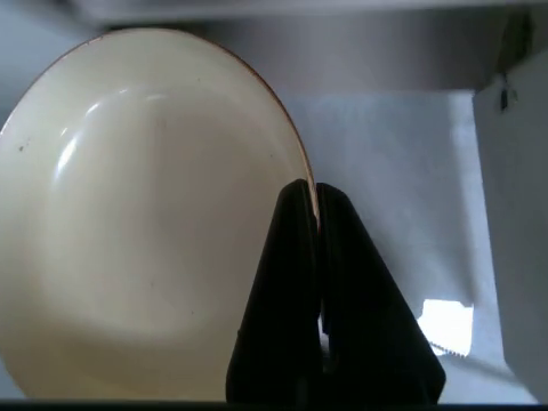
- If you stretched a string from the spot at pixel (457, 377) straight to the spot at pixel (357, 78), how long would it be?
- around 55.6 cm
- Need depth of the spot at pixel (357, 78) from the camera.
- around 51.9 cm
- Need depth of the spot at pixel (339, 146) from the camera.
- around 65.3 cm
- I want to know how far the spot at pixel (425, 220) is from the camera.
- around 63.5 cm
